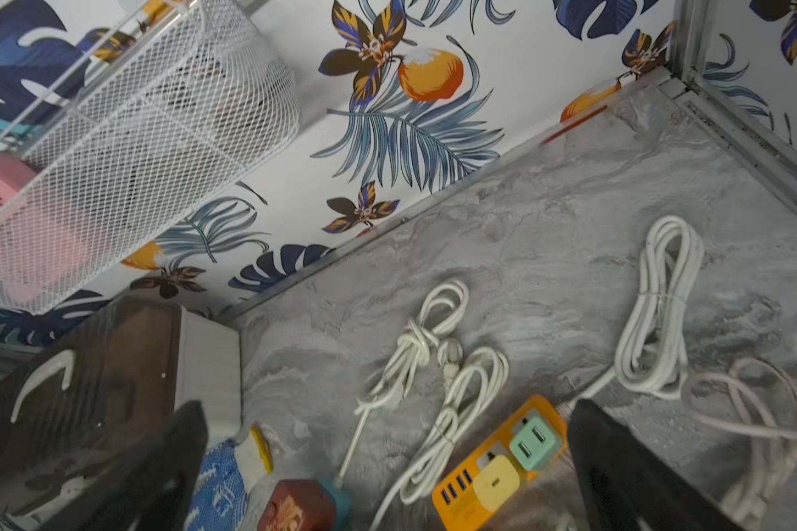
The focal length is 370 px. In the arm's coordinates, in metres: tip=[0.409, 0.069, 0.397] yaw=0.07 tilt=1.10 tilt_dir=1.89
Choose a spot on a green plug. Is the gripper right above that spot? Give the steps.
Green plug: at (534, 442)
Going straight down, the gripper lands at: (555, 459)
Offset right in the picture ≈ -0.014 m
Offset up in the picture ≈ 0.013 m
Picture right, in the arm's axes = (cos(yaw), sin(yaw)) = (cos(0.07), sin(0.07)) = (0.998, 0.070)
Picture up, in the arm's axes = (-sin(yaw), cos(yaw)) = (-0.070, 0.998)
Move = offset right × picture right + offset up × picture up = -0.014 × (0.998, 0.070) + 0.013 × (-0.070, 0.998) = (-0.015, 0.012) m
Target = tip + move = (0.409, 0.069) + (-0.015, 0.012) = (0.394, 0.081) m
Length of the move = √((-0.015)² + 0.012²) = 0.019 m
Lined up (within 0.02 m)? 0.019 < 0.02, so yes
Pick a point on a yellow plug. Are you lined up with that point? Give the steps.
Yellow plug: at (496, 482)
Going straight down, the gripper lands at: (555, 459)
Offset right in the picture ≈ -0.057 m
Offset up in the picture ≈ -0.018 m
Picture right, in the arm's axes = (cos(yaw), sin(yaw)) = (cos(0.07), sin(0.07)) = (0.998, 0.070)
Picture up, in the arm's axes = (-sin(yaw), cos(yaw)) = (-0.070, 0.998)
Move = offset right × picture right + offset up × picture up = -0.057 × (0.998, 0.070) + (-0.018) × (-0.070, 0.998) = (-0.056, -0.022) m
Target = tip + move = (0.409, 0.069) + (-0.056, -0.022) = (0.353, 0.047) m
Length of the move = √((-0.056)² + (-0.022)²) = 0.060 m
Lined up (within 0.02 m)? 0.060 ≥ 0.02, so no
